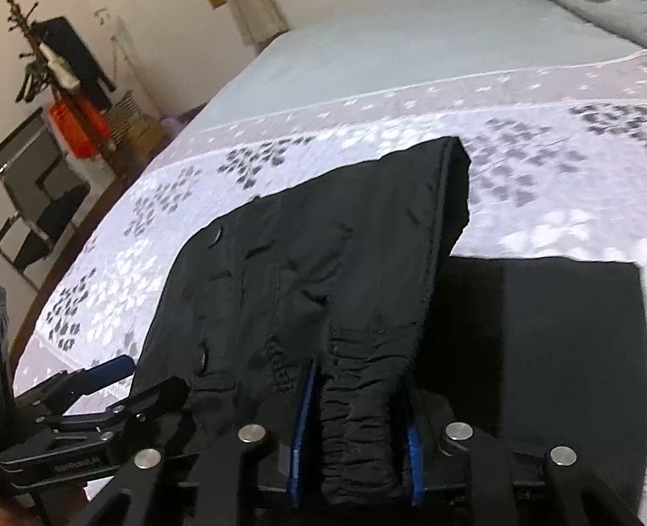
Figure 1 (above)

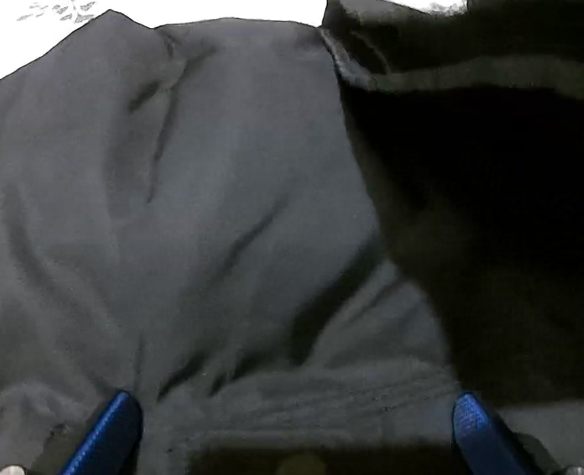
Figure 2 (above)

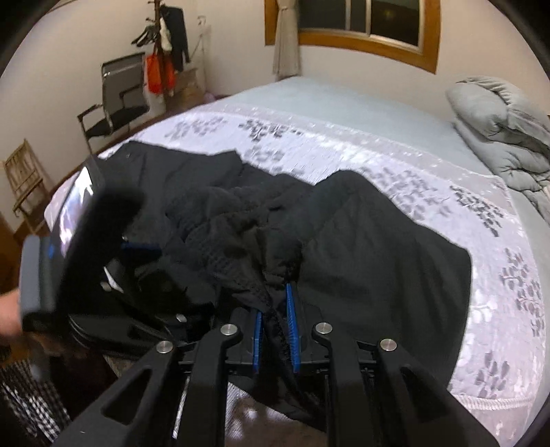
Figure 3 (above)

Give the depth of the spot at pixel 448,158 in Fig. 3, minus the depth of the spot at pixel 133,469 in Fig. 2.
0.400 m.
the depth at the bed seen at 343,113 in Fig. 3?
0.687 m.
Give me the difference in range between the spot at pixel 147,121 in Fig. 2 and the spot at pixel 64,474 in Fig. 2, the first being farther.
0.080 m.
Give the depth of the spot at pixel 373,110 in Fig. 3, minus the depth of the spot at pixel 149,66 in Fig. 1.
-1.344 m.
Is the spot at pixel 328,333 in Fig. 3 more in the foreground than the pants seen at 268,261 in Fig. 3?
Yes.
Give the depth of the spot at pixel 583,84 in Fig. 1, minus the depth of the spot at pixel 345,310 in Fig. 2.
0.269 m.
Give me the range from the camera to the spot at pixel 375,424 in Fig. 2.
0.103 m.
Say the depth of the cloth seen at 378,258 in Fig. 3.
0.163 m.
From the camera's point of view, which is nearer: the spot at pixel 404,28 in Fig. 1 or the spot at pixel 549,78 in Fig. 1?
The spot at pixel 549,78 in Fig. 1.
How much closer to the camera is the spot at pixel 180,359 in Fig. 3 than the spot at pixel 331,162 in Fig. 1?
0.418 m.
